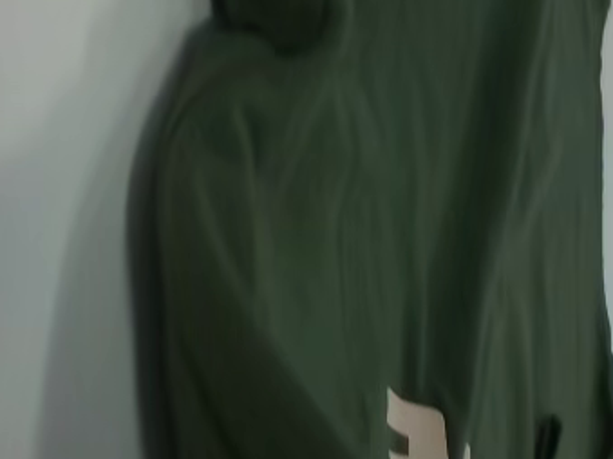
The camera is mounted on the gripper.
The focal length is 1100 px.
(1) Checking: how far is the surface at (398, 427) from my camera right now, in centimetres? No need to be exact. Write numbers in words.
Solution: thirty-five centimetres
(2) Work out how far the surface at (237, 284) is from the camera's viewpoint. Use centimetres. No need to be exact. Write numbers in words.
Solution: twenty-three centimetres
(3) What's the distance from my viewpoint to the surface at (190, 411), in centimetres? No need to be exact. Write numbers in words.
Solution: twenty-three centimetres
